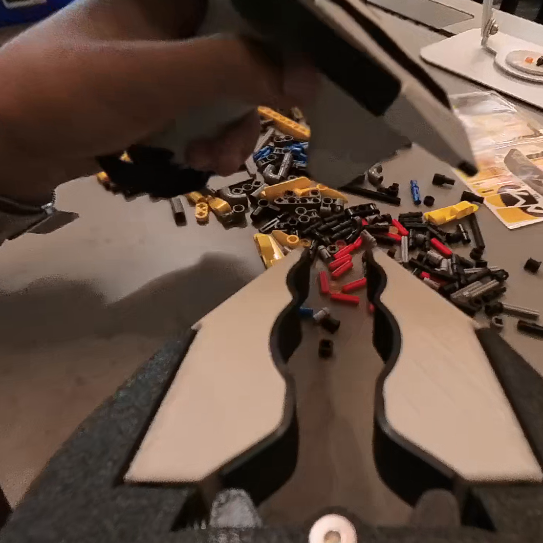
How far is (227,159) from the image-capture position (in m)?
0.194

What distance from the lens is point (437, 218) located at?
0.251 meters

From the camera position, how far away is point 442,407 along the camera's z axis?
0.228 ft

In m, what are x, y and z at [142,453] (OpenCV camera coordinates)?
(-0.021, 0.031, 0.071)

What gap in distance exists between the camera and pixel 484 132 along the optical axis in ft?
1.104

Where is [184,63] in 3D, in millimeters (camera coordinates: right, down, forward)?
(-27, -71, 147)

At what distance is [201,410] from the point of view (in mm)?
77

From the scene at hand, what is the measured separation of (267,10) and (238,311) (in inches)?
3.65

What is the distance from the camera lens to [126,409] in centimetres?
8.0

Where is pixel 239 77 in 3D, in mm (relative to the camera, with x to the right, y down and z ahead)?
(-9, -68, 147)

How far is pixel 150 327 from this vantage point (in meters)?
0.215

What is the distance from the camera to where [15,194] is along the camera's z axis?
0.190 metres

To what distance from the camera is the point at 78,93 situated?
15.3 centimetres
